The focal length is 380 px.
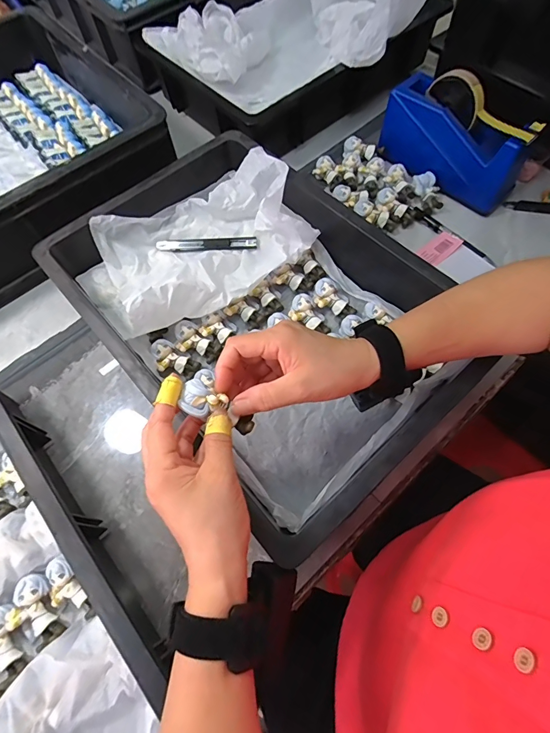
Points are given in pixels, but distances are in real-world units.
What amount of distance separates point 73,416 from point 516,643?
0.443m

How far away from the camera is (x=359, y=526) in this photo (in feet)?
1.261

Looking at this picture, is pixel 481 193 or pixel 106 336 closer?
pixel 106 336

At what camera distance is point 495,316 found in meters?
0.303

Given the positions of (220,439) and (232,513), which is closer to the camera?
(232,513)

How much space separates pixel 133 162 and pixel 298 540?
500 mm

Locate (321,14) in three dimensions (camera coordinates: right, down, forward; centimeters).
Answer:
(7.5, -57.1, 61.5)

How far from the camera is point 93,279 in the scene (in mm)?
479

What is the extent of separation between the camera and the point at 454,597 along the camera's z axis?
9.72 inches

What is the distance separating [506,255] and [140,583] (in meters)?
0.558

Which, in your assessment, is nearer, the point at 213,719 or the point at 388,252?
the point at 213,719

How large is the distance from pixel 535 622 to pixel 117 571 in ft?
1.118

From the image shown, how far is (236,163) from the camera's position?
1.690ft

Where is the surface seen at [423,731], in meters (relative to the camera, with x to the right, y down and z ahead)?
(0.085, 0.208, 0.216)

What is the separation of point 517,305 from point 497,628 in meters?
0.223

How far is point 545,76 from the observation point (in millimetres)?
440

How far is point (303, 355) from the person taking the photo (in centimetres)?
28.7

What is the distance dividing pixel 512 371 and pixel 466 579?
270 mm

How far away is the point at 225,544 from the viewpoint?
239mm

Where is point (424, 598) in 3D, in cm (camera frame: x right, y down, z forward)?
(10.7, 16.5, 27.1)

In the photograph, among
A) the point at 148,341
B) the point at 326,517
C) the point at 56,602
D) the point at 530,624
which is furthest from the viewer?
the point at 148,341

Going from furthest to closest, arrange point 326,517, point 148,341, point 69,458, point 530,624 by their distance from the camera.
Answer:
point 148,341
point 69,458
point 326,517
point 530,624

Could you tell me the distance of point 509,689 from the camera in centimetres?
19.6
